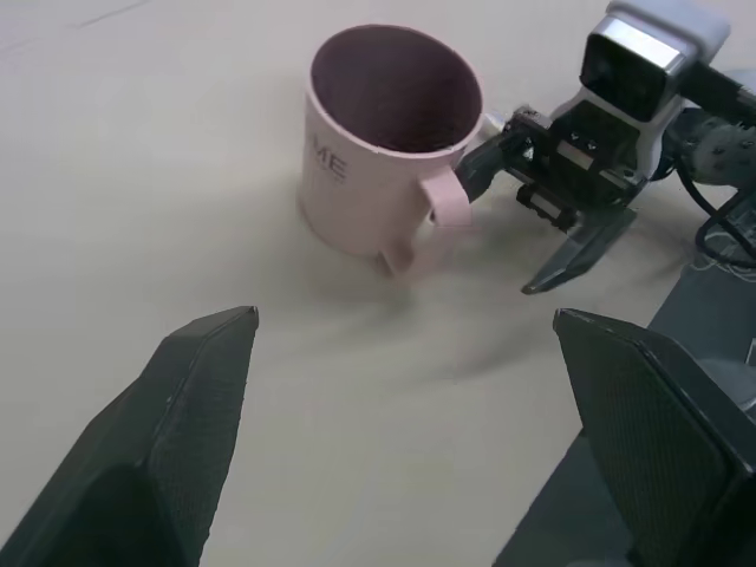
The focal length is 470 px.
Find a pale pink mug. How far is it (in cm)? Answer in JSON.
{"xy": [395, 100], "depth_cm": 25.0}
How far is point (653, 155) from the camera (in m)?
0.227
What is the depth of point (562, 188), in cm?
25.4
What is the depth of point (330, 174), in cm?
22.4
